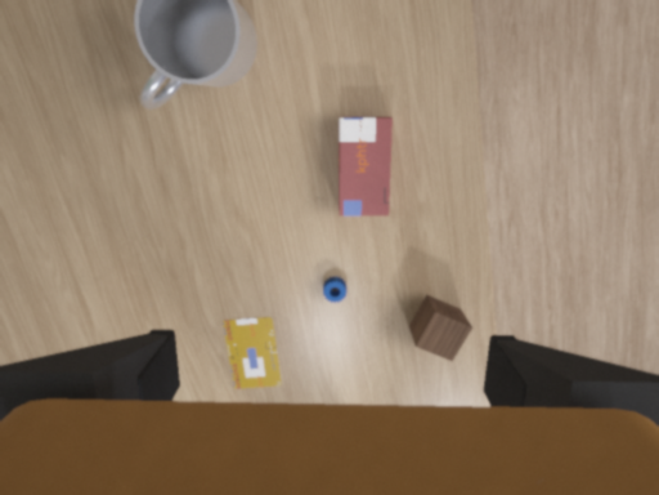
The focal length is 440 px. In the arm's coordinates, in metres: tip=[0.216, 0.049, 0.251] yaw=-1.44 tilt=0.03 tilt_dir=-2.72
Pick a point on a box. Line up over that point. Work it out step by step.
Box: pixel (364, 165)
Going straight down, the gripper lands at: (331, 184)
Gap right in the image ~ 0.029 m
Gap up in the image ~ 0.022 m
Image right, in the arm's axes = (cos(yaw), sin(yaw)) = (cos(-1.44), sin(-1.44)) = (0.130, -0.991)
Image up, in the arm's axes = (-sin(yaw), cos(yaw)) = (0.991, 0.130)
Move = gap right * image right + gap up * image up = 0.029 * (0.130, -0.991) + 0.022 * (0.991, 0.130) = (0.026, -0.026) m
Goal = tip + move = (0.216, 0.049) + (0.026, -0.026) = (0.242, 0.023) m
Length of the move = sqrt(0.026**2 + (-0.026)**2) = 0.037 m
Lined up before moving (within 0.02 m)? 0.037 >= 0.02, so no
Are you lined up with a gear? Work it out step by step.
Gear: pixel (335, 294)
Going straight down, the gripper lands at: (331, 184)
Gap right in the image ~ 0.005 m
Gap up in the image ~ -0.112 m
Image right, in the arm's axes = (cos(yaw), sin(yaw)) = (cos(-1.44), sin(-1.44)) = (0.130, -0.991)
Image up, in the arm's axes = (-sin(yaw), cos(yaw)) = (0.991, 0.130)
Move = gap right * image right + gap up * image up = 0.005 * (0.130, -0.991) + (-0.112) * (0.991, 0.130) = (-0.110, -0.020) m
Goal = tip + move = (0.216, 0.049) + (-0.110, -0.020) = (0.106, 0.029) m
Length of the move = sqrt((-0.110)**2 + (-0.020)**2) = 0.112 m
Lined up (within 0.02 m)? 0.112 >= 0.02, so no
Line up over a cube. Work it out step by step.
Cube: pixel (439, 328)
Going straight down, the gripper lands at: (331, 184)
Gap right in the image ~ 0.107 m
Gap up in the image ~ -0.131 m
Image right, in the arm's axes = (cos(yaw), sin(yaw)) = (cos(-1.44), sin(-1.44)) = (0.130, -0.991)
Image up, in the arm's axes = (-sin(yaw), cos(yaw)) = (0.991, 0.130)
Move = gap right * image right + gap up * image up = 0.107 * (0.130, -0.991) + (-0.131) * (0.991, 0.130) = (-0.116, -0.123) m
Goal = tip + move = (0.216, 0.049) + (-0.116, -0.123) = (0.100, -0.074) m
Length of the move = sqrt((-0.116)**2 + (-0.123)**2) = 0.169 m
Lined up before moving (within 0.02 m)? 0.169 >= 0.02, so no
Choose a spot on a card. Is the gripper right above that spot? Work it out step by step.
Card: pixel (252, 352)
Going straight down, the gripper lands at: (331, 184)
Gap right in the image ~ -0.083 m
Gap up in the image ~ -0.186 m
Image right, in the arm's axes = (cos(yaw), sin(yaw)) = (cos(-1.44), sin(-1.44)) = (0.130, -0.991)
Image up, in the arm's axes = (-sin(yaw), cos(yaw)) = (0.991, 0.130)
Move = gap right * image right + gap up * image up = -0.083 * (0.130, -0.991) + (-0.186) * (0.991, 0.130) = (-0.195, 0.058) m
Goal = tip + move = (0.216, 0.049) + (-0.195, 0.058) = (0.021, 0.107) m
Length of the move = sqrt((-0.195)**2 + 0.058**2) = 0.203 m
Lined up (within 0.02 m)? 0.203 >= 0.02, so no
